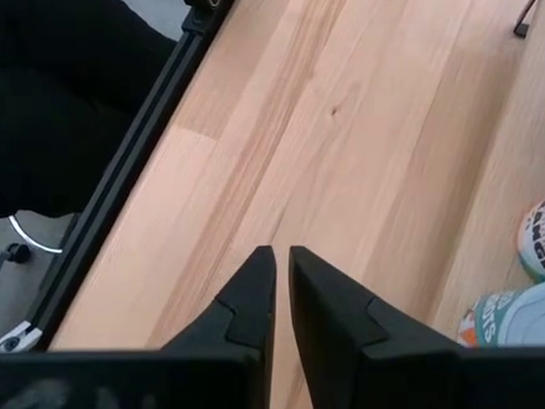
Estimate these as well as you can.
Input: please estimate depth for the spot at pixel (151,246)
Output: 30.5 centimetres.
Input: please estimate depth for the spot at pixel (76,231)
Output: 31.0 centimetres.
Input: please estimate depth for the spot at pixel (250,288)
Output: 8.0 centimetres.
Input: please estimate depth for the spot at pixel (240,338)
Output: 6.1 centimetres.
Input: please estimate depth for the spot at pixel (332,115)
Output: 31.6 centimetres.
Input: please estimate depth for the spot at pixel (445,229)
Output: 28.1 centimetres.
